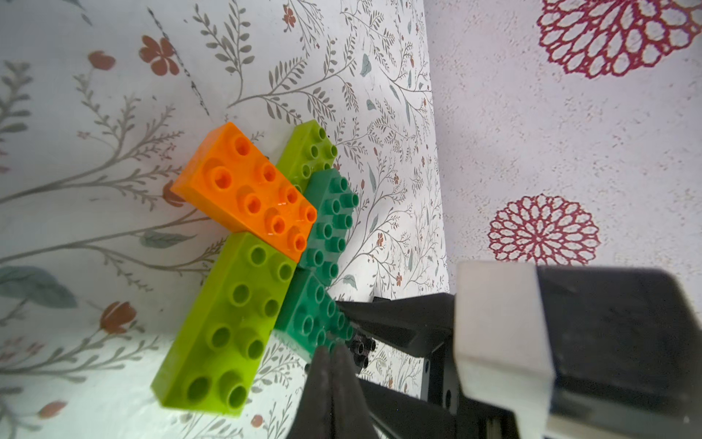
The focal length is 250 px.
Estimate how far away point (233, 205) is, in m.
0.103
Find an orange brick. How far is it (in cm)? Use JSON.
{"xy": [230, 182], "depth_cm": 10.1}
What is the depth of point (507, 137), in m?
0.486
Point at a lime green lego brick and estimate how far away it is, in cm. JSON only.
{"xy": [203, 380], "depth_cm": 9.5}
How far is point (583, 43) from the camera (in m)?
0.398
